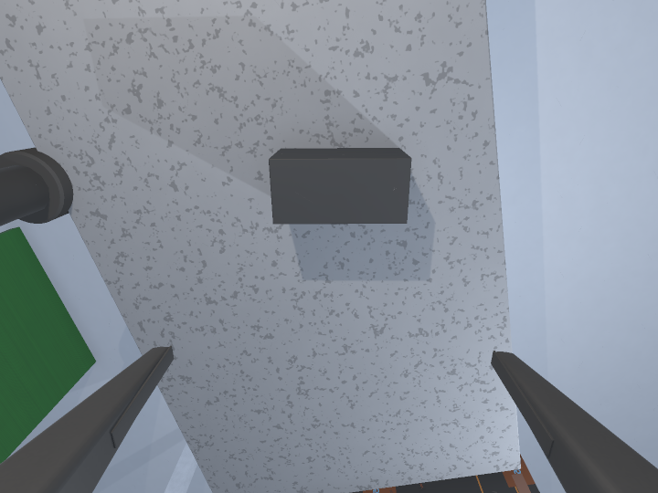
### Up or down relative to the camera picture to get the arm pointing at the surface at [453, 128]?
Up

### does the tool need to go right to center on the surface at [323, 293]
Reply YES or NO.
NO

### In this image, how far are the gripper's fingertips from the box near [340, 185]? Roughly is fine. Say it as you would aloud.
Two hundred seventy-one millimetres

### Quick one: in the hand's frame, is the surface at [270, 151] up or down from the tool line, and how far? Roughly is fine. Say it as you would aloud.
Up thirty millimetres

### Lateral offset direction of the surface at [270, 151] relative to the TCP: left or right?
Left

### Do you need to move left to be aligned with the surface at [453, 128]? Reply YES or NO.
NO

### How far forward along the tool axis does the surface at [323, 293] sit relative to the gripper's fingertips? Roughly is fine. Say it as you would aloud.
Three hundred fifty-nine millimetres

